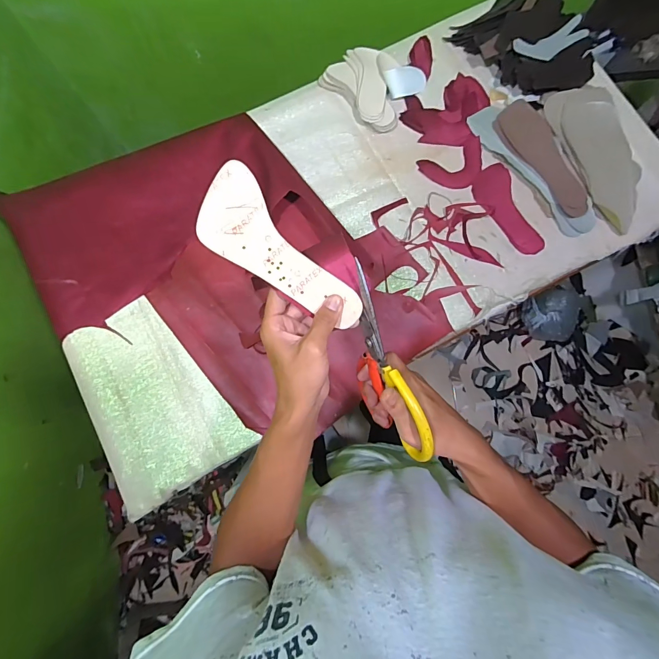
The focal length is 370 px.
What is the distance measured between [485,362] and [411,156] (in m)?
0.945

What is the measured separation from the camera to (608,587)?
0.324m

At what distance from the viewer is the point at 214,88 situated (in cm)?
120.6

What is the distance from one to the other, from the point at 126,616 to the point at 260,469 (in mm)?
1304

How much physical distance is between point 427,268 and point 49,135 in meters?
1.172

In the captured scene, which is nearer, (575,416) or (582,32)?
(582,32)

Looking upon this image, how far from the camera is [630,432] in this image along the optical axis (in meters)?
1.371

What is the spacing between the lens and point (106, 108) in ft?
4.048

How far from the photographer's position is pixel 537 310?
1350 mm

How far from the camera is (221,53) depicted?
1124mm

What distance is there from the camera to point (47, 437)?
996 millimetres

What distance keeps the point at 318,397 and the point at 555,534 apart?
27.3cm

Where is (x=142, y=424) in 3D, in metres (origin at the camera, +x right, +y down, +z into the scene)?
(-0.321, 0.164, 0.644)

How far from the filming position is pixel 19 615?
0.844 m

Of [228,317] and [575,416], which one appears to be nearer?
[228,317]

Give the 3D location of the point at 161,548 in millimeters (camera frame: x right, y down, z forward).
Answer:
(-573, 747, 1284)

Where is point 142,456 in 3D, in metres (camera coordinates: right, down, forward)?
(-0.316, 0.213, 0.631)

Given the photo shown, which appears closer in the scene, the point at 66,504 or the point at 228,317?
the point at 228,317

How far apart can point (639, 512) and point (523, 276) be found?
119.4 cm

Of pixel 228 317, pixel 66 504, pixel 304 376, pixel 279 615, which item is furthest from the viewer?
pixel 66 504

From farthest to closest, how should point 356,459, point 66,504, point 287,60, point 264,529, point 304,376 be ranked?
point 287,60
point 66,504
point 356,459
point 264,529
point 304,376

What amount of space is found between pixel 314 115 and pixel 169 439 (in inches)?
27.16

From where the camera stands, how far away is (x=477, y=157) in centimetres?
74.6
